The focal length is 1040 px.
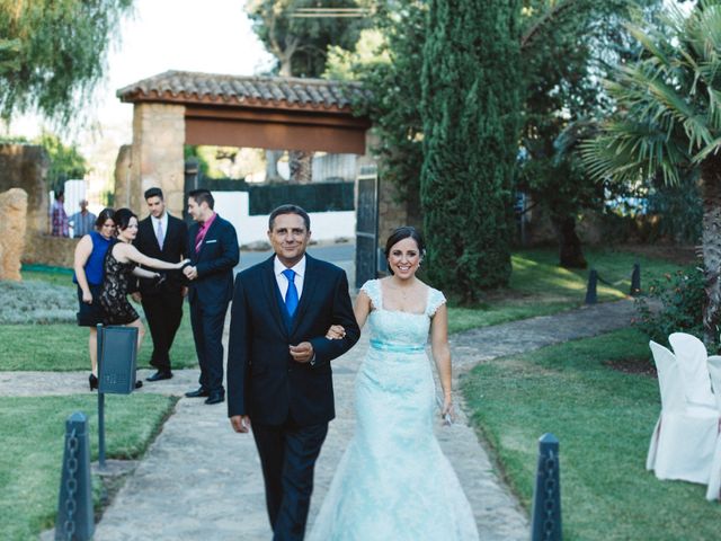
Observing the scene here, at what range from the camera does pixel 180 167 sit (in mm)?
20562

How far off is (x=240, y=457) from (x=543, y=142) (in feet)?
53.9

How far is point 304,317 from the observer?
525 cm

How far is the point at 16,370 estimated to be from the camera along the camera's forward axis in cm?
1143

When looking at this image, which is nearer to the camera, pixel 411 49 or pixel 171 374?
pixel 171 374

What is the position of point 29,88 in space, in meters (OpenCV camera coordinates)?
(-7.33, -4.03, 23.05)

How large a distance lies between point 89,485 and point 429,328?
210 centimetres

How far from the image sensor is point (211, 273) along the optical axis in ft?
31.7

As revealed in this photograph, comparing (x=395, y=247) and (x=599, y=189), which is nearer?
(x=395, y=247)

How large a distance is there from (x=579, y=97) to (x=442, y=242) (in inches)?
278

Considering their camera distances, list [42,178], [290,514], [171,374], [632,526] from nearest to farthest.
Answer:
[290,514] < [632,526] < [171,374] < [42,178]

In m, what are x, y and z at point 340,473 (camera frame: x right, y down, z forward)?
(-0.11, 1.14, 5.81)

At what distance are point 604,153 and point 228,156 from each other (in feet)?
149

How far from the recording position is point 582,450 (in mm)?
8039

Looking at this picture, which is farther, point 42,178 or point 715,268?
point 42,178

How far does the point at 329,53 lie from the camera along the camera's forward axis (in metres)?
39.0

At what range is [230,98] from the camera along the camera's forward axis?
20484 millimetres

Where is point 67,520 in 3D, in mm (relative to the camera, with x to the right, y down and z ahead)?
(-1554, 1322, 5508)

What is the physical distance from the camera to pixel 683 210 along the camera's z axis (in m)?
26.4

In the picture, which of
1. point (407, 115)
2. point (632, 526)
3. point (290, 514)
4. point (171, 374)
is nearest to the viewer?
point (290, 514)

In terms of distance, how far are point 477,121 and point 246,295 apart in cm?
1378

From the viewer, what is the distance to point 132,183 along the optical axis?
68.5 feet

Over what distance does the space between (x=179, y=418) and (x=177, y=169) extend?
12.2 metres
